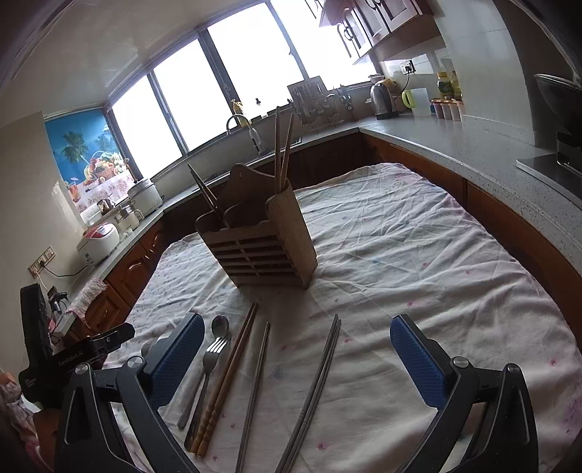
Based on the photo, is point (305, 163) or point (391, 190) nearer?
point (391, 190)

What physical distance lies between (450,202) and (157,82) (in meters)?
2.543

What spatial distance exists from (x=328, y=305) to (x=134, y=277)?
4.075ft

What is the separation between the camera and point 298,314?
28.4 cm

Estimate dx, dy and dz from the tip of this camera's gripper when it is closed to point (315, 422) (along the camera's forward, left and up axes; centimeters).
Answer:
(3.2, -1.7, -12.3)

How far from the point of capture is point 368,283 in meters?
0.278

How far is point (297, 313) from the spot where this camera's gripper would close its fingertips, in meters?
0.164

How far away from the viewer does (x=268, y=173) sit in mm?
1272

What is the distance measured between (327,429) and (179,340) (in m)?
0.159

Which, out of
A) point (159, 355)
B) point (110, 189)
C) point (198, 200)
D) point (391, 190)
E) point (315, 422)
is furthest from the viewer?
point (110, 189)

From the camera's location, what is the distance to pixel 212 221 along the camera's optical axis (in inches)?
13.44

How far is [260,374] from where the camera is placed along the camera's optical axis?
0.746 ft

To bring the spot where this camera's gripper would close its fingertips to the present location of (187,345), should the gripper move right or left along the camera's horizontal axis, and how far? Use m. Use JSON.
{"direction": "left", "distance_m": 0.053}

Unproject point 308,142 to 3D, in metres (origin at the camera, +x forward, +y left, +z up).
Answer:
(1.165, -0.073, 0.603)

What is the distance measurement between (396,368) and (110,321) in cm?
122.5

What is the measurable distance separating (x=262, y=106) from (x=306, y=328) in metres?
1.917

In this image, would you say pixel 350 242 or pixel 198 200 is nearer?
pixel 350 242

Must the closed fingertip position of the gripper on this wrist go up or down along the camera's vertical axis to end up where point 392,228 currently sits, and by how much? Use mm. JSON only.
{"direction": "up", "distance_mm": 71}

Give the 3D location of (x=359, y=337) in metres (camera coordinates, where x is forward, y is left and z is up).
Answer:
(0.222, -0.069, -0.094)

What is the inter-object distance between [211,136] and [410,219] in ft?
6.712

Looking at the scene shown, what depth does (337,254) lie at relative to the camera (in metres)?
0.352

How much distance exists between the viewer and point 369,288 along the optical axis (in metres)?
0.271

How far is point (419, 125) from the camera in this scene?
71.7 cm

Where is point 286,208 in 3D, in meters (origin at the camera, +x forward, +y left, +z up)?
(0.284, 0.011, 0.052)

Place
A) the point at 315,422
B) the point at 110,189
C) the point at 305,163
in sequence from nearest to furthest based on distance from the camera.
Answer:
1. the point at 315,422
2. the point at 305,163
3. the point at 110,189

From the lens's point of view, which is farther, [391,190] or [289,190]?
[391,190]

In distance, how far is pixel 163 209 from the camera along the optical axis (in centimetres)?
140.8
